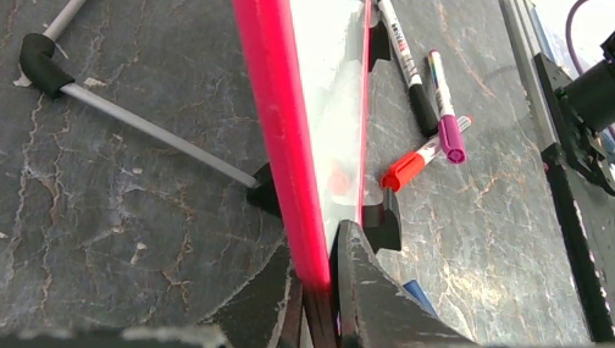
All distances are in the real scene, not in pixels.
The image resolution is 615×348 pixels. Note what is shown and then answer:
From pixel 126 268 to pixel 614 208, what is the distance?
0.479 m

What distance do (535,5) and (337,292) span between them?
0.828 metres

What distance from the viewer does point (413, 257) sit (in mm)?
274

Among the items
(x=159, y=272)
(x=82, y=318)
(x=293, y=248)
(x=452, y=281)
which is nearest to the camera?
(x=293, y=248)

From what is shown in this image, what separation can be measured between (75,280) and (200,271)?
0.143 feet

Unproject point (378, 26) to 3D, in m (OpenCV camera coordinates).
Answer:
(0.055, -0.113, 0.400)

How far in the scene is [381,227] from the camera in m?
0.231

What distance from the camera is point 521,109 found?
1.643 feet

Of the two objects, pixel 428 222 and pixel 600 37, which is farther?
pixel 600 37

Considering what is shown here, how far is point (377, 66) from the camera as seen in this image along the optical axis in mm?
367

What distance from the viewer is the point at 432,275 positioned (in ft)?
0.904

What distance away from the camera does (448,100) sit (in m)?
0.368

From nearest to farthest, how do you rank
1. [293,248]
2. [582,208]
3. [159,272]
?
1. [293,248]
2. [159,272]
3. [582,208]

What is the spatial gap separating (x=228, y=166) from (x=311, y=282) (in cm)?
13.8

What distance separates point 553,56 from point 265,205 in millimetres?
599

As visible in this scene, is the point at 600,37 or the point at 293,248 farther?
the point at 600,37

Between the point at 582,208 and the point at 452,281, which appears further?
the point at 582,208

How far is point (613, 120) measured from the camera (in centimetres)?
53.3

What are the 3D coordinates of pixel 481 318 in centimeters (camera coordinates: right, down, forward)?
(9.4, 7.7, 28.1)

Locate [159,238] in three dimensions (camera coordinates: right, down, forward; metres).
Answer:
(-0.053, 0.023, 0.193)

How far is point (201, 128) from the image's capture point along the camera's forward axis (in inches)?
9.25

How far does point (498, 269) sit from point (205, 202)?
194 millimetres

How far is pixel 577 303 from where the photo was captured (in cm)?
35.6
